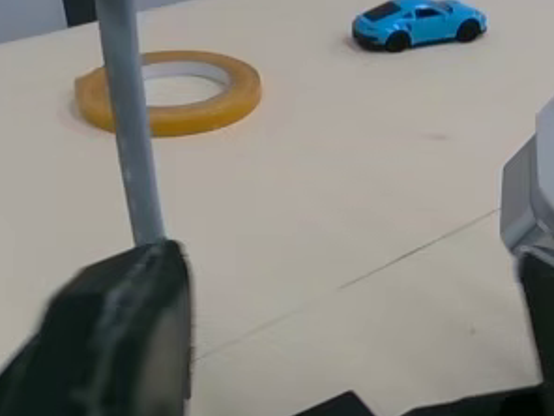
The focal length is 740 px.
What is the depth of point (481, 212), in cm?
34.5
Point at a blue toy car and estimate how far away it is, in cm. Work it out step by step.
Location: (405, 21)
Edges: (352, 30), (480, 13)
Apparent size = sqrt((480 - 352)**2 + (30 - 13)**2) = 129 px
Physical size ~ 9.8 cm
Distance from the camera = focal length * physical size / apparent size = 740 * 9.8 / 129 = 56.2 cm
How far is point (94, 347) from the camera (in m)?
0.065
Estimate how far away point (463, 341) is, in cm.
27.1
